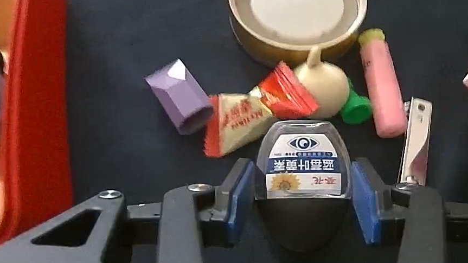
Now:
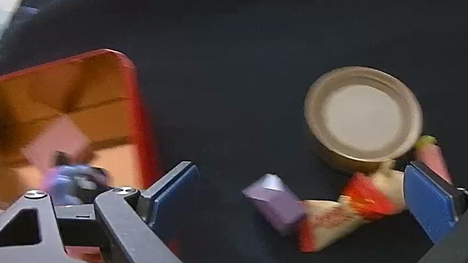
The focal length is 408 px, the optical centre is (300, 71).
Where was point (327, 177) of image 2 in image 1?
[247, 69]
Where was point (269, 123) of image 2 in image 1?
[190, 7]
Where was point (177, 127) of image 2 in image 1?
[91, 10]
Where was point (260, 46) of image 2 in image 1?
out of view
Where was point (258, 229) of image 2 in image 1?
[157, 124]
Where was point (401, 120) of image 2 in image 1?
[341, 6]
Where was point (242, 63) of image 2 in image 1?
out of view
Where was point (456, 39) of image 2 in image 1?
out of view
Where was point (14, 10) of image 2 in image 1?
out of view
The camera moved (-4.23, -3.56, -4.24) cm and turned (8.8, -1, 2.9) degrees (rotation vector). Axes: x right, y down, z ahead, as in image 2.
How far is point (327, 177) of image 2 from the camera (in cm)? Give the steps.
In image 1: (247, 69)
Lens distortion: small
Corrected for the turn = (247, 69) rotated by (-8.8, 1, -2.9) degrees = (255, 135)
Shift in x = 255 - 327 = -72 px
Pixels from centre = 255 - 300 = -45 px
Depth = (focal length * move right - pixels from centre * move ahead) / shift = (408 * (-4.23) - (-45) * (-4.24)) / (-72) = (-1725.84 - 190.8) / (-72) = -1916.64 / (-72) = 26.6 cm
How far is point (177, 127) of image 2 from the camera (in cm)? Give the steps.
In image 1: (91, 10)
Lens distortion: too large to triangulate
Estimated depth ≈ 28.1 cm
